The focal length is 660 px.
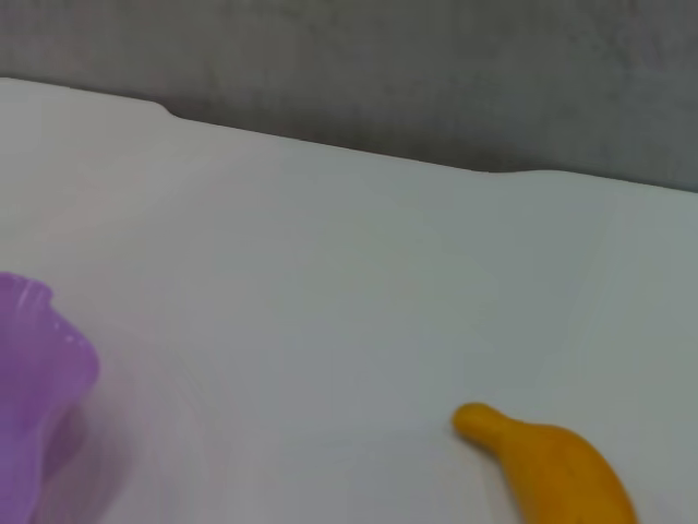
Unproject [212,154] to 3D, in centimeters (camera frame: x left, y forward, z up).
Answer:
(12.5, 57.7, 9.5)

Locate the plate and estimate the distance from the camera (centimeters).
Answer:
[38, 370], 29.9 centimeters

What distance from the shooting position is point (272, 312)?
0.389 meters

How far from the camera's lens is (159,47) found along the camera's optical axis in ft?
2.099

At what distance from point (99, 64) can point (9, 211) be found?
251mm

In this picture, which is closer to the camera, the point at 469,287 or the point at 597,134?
the point at 469,287

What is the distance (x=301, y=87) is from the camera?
1.948ft

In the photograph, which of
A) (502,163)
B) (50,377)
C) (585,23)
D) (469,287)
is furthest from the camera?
(502,163)

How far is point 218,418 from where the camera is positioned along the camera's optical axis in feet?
1.055

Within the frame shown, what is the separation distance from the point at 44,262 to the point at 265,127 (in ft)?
0.862

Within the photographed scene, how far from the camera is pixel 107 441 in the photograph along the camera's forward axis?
0.311 m

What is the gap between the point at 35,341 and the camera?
1.003 ft

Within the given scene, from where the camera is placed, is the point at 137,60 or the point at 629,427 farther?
the point at 137,60

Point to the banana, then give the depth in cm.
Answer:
[551, 464], 26.0 cm

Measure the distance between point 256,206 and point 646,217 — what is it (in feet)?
0.920

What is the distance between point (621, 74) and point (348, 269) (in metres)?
0.248

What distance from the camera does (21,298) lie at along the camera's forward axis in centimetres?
31.7

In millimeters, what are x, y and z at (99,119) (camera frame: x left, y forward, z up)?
(250, 649, 140)

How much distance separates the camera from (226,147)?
0.587m
